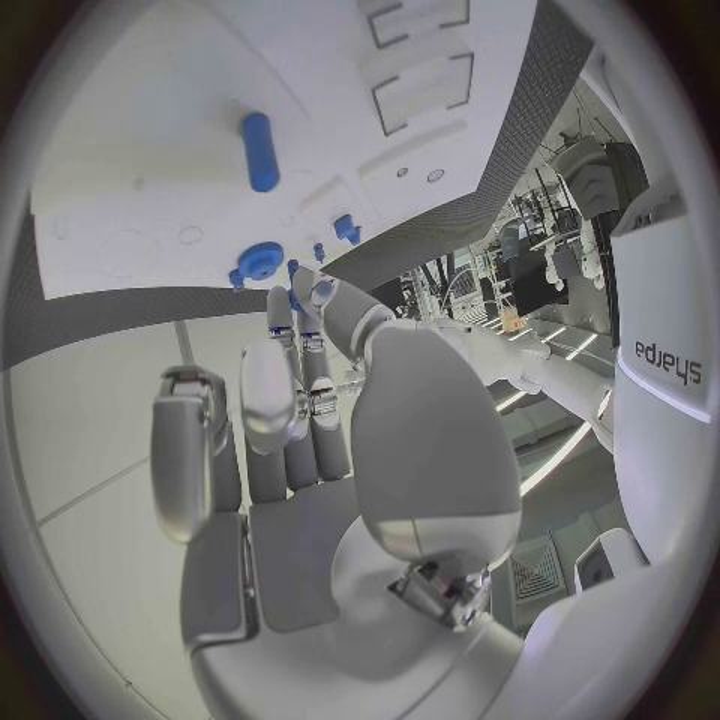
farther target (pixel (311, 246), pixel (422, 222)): Pixel (422, 222).
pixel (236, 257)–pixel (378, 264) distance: 368 millimeters.
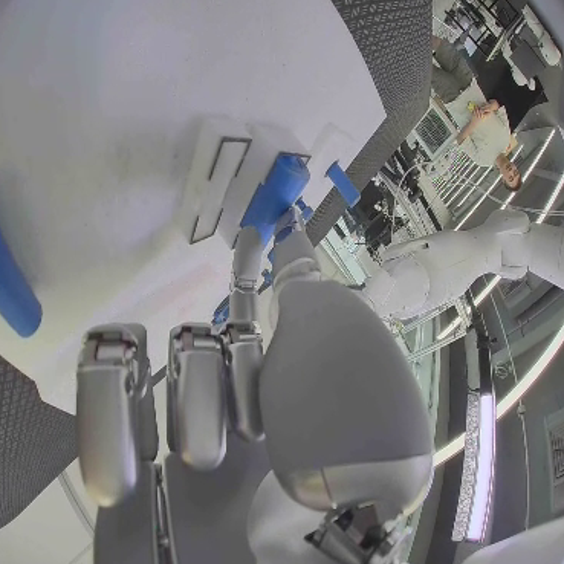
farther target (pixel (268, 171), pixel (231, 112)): Pixel (268, 171).
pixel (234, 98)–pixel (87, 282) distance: 111 millimeters.
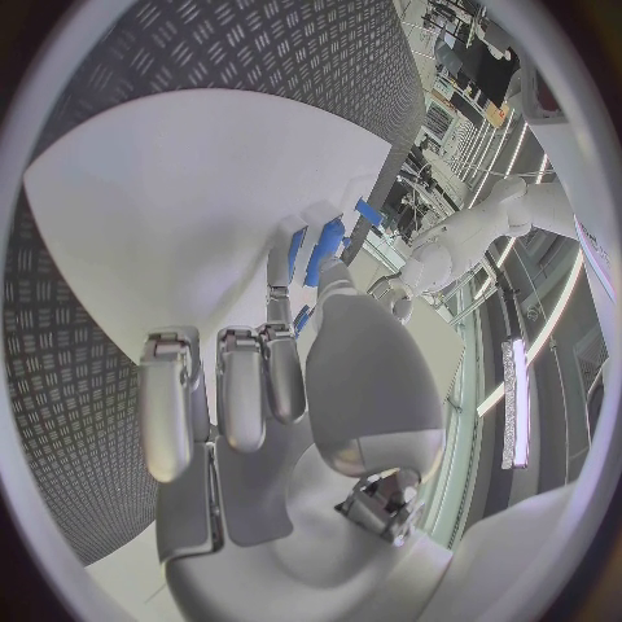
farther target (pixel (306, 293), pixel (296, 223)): Pixel (306, 293).
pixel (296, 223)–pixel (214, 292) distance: 75 millimeters.
